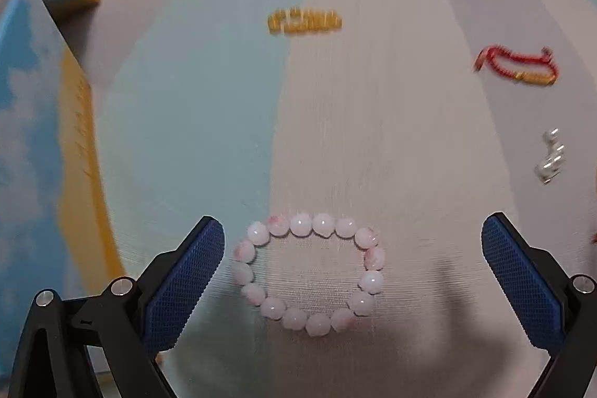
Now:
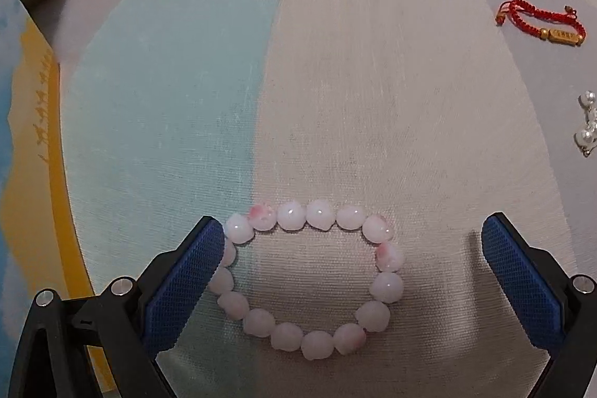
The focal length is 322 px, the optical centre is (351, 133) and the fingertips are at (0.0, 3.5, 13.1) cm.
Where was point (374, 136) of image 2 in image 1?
[366, 164]
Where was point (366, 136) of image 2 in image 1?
[360, 163]
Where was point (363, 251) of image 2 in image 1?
[355, 254]
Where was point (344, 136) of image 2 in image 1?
[343, 163]
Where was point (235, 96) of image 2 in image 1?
[253, 126]
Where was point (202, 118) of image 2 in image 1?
[225, 144]
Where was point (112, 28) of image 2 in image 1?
[138, 57]
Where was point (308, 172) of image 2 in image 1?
[313, 190]
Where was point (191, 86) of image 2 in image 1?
[215, 116]
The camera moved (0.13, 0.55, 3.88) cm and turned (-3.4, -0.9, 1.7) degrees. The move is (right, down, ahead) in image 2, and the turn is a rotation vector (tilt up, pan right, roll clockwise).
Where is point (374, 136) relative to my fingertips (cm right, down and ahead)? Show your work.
Same point in image 1: (366, 164)
Lens distortion: small
With the camera's turn undone = (366, 164) rotated by (3.4, 0.9, -1.7) degrees = (372, 144)
Parallax in y = 144 - 136 = 8 px, too small to triangulate
Depth ~ 14.7 cm
Right of the camera = (x - centre x) * depth / focal length = (374 - 351) * 14.7 / 322 = 1.0 cm
Down from the camera = (y - centre y) * depth / focal length = (136 - 133) * 14.7 / 322 = 0.1 cm
Offset = (right, down, depth) - fingertips = (1.0, 0.1, 14.7) - (0.0, 3.5, 13.1) = (1.0, -3.4, 1.6) cm
Would the fingertips close on that exact spot? no
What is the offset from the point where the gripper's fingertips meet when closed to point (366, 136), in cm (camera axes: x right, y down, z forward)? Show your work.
Same point in image 1: (360, 163)
Lens distortion: small
With the camera's turn undone = (360, 163) rotated by (3.4, 0.9, -1.7) degrees = (366, 143)
Parallax in y = 143 - 136 = 7 px, too small to triangulate
Depth ~ 14.7 cm
Right of the camera = (x - centre x) * depth / focal length = (366 - 351) * 14.7 / 322 = 0.7 cm
Down from the camera = (y - centre y) * depth / focal length = (136 - 133) * 14.7 / 322 = 0.1 cm
Offset = (right, down, depth) - fingertips = (0.7, 0.1, 14.7) - (0.0, 3.5, 13.1) = (0.7, -3.4, 1.6) cm
Would the fingertips close on that exact spot? no
